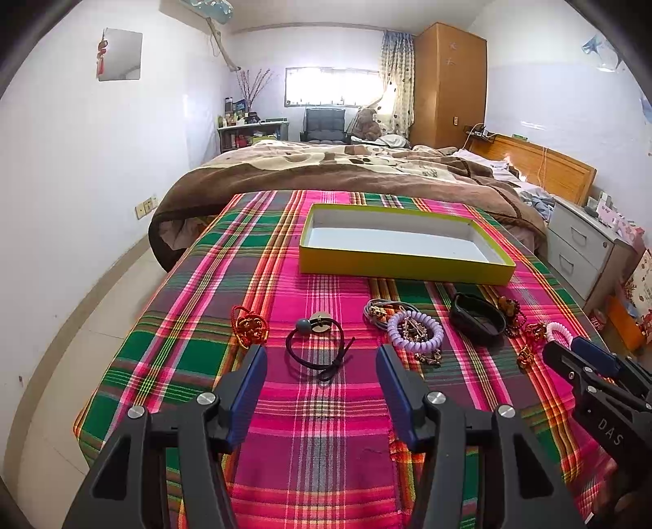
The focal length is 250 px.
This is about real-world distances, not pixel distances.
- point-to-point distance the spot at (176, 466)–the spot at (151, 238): 997 mm
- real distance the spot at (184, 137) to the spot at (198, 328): 2199 mm
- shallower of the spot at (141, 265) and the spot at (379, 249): the spot at (379, 249)
